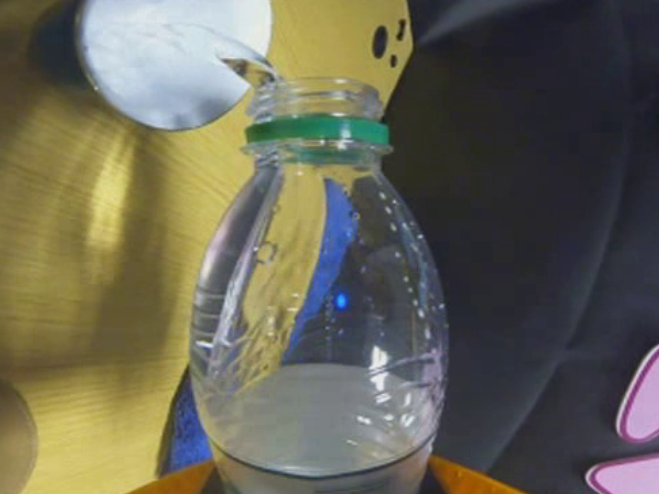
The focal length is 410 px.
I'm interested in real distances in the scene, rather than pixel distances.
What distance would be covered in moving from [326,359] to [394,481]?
0.05m

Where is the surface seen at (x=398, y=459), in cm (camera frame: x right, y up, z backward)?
(1.8, -6.0, -9.0)

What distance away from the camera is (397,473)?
0.09 meters

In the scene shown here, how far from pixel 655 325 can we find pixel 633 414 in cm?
11.4

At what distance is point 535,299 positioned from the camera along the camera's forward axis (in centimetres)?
40.4

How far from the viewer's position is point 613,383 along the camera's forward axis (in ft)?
1.07

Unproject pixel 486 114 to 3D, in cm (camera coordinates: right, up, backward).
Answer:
(21.2, 21.9, -50.5)

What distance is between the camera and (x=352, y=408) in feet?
0.28

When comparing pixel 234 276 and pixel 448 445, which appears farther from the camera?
pixel 448 445

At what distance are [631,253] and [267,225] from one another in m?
0.46

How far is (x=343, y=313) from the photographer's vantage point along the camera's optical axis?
0.09 meters

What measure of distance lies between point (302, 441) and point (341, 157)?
78 millimetres

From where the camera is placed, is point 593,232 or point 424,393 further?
point 593,232

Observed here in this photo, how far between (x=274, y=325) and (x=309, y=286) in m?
0.01

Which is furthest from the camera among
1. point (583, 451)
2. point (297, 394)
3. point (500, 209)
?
point (500, 209)

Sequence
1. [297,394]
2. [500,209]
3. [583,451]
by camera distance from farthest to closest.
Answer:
[500,209] → [583,451] → [297,394]

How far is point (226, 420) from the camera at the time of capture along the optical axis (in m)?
0.09

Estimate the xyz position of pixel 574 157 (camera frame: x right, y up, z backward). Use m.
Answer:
(0.306, 0.148, -0.435)

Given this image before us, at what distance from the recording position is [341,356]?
0.286ft

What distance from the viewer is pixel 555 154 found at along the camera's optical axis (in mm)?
448

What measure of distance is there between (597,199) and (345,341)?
1.523ft

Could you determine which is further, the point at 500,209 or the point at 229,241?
the point at 500,209

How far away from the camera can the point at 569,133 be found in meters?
0.44
